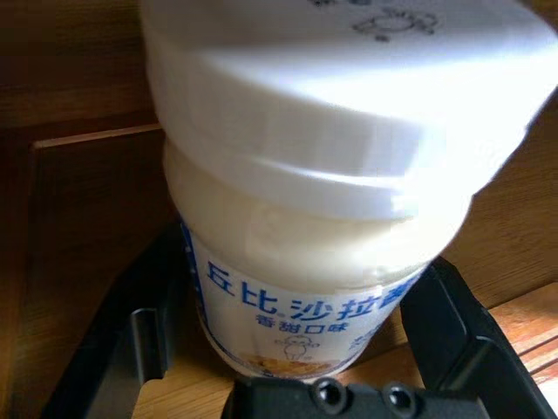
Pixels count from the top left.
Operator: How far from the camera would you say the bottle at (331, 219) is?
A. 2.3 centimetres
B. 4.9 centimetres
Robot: B
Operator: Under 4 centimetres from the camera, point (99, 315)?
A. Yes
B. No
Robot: B
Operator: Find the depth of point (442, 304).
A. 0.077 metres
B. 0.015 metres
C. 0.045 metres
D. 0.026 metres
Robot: A
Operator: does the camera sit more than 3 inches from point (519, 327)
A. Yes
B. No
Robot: A
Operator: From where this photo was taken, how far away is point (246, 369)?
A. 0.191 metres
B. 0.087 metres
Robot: B
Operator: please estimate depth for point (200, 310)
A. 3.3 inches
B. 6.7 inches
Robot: A
